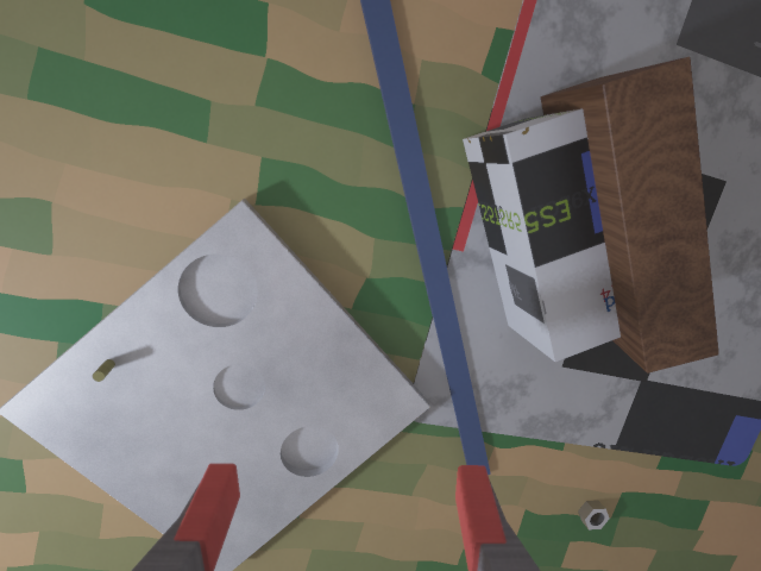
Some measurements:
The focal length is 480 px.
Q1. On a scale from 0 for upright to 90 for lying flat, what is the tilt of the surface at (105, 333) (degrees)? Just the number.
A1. 90

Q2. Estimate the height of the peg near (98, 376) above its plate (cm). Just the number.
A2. 1.4

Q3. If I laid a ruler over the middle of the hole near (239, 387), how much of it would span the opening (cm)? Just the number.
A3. 2.6

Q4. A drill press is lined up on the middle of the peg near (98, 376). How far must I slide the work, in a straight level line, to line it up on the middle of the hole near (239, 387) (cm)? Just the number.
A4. 6.2

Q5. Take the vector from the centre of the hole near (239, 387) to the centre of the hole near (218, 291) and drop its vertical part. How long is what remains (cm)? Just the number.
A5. 5.2

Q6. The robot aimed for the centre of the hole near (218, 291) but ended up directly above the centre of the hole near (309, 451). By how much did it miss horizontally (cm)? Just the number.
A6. 10.2

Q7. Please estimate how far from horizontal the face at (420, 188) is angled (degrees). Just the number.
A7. 0

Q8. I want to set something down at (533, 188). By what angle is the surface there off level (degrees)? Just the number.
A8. 0

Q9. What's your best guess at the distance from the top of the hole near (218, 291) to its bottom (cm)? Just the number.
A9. 0.5

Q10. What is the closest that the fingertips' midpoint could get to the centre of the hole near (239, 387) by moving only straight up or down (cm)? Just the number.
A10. 4.7

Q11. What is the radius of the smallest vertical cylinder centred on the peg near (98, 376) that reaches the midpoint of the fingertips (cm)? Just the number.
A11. 10.4

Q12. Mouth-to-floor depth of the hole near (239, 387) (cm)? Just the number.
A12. 0.3

